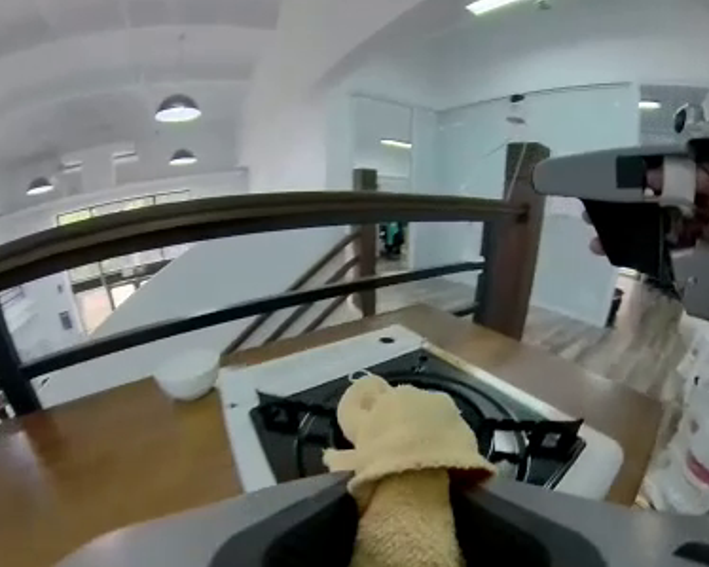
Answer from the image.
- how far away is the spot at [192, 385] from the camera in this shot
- 37.5 cm
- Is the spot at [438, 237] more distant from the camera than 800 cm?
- No
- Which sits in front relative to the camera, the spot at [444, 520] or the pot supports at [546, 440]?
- The spot at [444, 520]
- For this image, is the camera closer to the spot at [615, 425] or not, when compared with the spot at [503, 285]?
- Yes
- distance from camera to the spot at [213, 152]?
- 549.9 cm
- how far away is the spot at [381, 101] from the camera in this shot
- 346.1 cm
